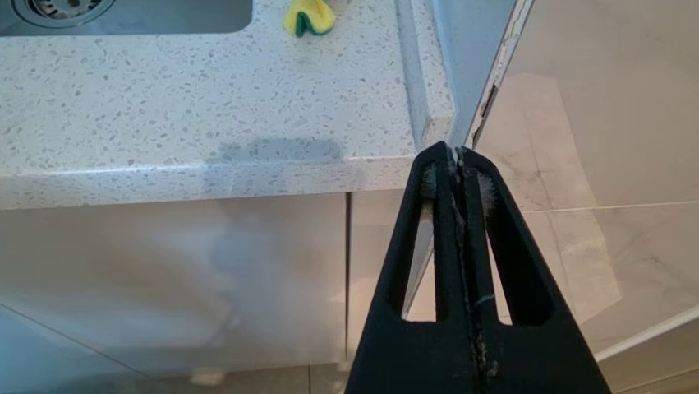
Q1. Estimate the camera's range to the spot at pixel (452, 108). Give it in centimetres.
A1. 27.7

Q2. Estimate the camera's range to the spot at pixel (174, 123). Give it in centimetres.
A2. 31.9

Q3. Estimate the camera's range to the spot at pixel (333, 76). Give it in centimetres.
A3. 33.4

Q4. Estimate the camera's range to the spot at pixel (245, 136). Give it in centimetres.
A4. 31.6

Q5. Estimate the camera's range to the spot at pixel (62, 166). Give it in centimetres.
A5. 30.6

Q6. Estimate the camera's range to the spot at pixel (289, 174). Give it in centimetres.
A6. 31.5

